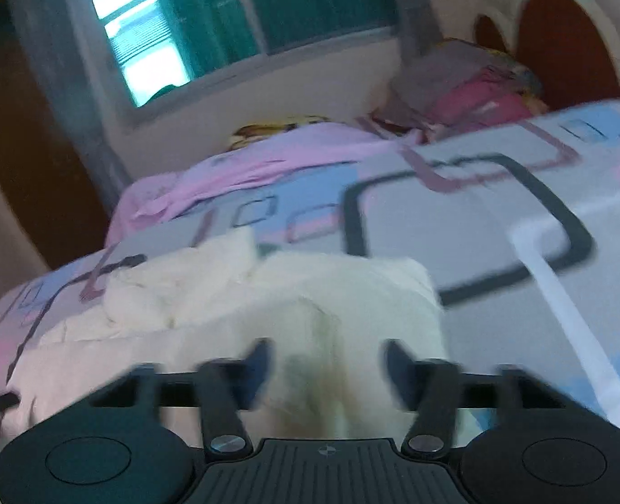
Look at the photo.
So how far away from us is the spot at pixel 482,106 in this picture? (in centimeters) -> It's roughly 99.0 centimeters from the lens.
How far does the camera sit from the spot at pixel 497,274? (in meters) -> 0.249 meters or so.
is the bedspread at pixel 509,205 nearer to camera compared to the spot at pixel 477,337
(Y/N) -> N
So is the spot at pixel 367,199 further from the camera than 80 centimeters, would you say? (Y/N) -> N
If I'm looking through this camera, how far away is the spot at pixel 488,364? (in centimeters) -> 19.4 centimeters.
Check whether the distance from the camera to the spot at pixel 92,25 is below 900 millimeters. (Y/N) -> N
